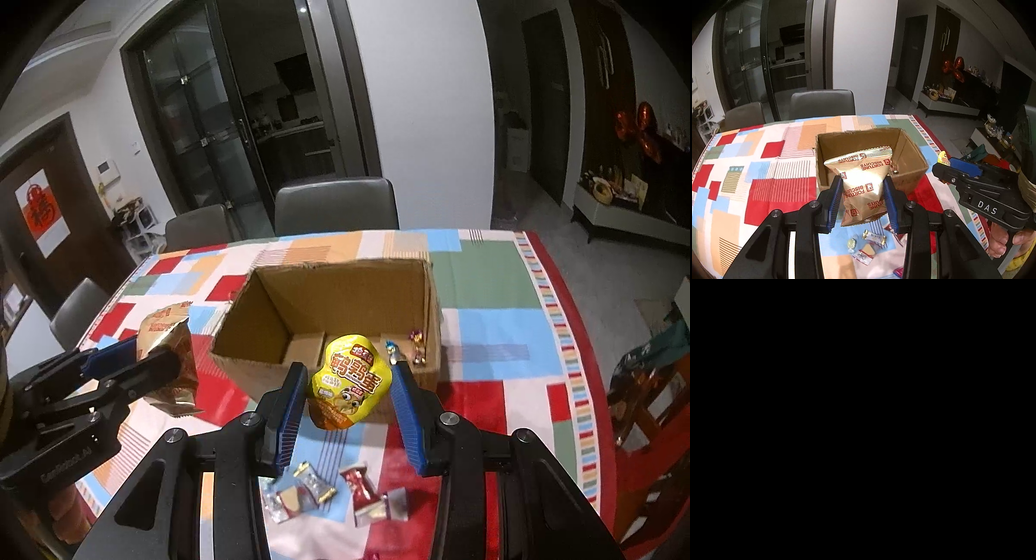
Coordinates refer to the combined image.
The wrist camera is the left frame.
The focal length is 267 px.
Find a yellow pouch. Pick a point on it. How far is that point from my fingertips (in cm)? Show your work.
Where the fingertips would meet: pixel (351, 370), depth ≈ 12.9 cm
Yellow pouch: pixel (352, 383), depth ≈ 11.4 cm
Ahead = object depth - fingertip depth = 11.4 - 12.9 = -1.5 cm
Right of the fingertips ≈ 0.0 cm
Down from the fingertips ≈ 0.2 cm
Straight-line distance = √(ahead² + right² + down²) = √((-1.5)² + 0.0² + 0.2²) = 1.5 cm
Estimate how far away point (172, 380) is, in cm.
12.4
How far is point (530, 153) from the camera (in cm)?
240.8
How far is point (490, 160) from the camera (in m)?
1.077
